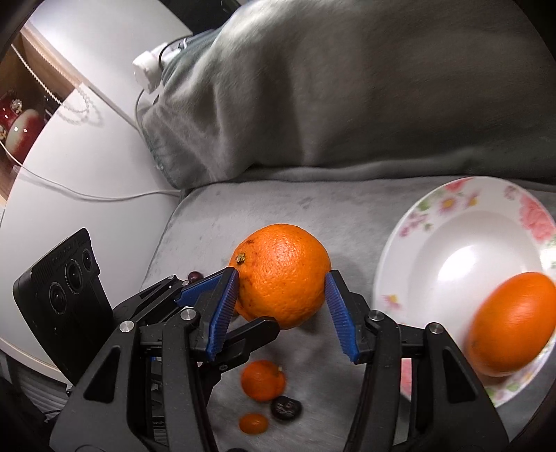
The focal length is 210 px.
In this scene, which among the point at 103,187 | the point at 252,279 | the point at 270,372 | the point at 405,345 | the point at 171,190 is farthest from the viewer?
the point at 171,190

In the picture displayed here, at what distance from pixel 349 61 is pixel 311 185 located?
16.3 centimetres

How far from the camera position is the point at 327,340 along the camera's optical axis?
159 mm

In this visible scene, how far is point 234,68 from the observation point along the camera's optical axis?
16.1 cm

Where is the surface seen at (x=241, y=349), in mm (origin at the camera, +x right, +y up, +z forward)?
(-19, -66, 93)

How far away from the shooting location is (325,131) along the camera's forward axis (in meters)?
0.198

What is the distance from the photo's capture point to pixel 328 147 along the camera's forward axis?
0.220m

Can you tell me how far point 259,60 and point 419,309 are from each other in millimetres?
237

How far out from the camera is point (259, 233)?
13.7 cm

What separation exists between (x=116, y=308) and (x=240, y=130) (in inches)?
8.93

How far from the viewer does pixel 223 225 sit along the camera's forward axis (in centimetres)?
31.9

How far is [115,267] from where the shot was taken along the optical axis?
350 millimetres

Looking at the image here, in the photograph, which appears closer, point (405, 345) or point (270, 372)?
point (405, 345)

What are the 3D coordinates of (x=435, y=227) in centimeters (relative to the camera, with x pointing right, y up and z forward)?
(12.4, -0.7, 13.7)

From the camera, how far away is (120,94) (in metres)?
0.303

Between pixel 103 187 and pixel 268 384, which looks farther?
pixel 103 187

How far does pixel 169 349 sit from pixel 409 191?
0.220m

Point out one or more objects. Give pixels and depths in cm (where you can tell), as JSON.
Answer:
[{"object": "tangerine", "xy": [263, 379], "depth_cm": 14.0}, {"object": "floral plate", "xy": [417, 250], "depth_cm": 13.9}, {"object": "tiny orange fruit", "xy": [253, 422]}, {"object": "dark plum", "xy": [285, 407]}, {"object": "big orange", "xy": [283, 274], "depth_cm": 11.4}, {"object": "blanket", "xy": [243, 208], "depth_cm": 31.3}]
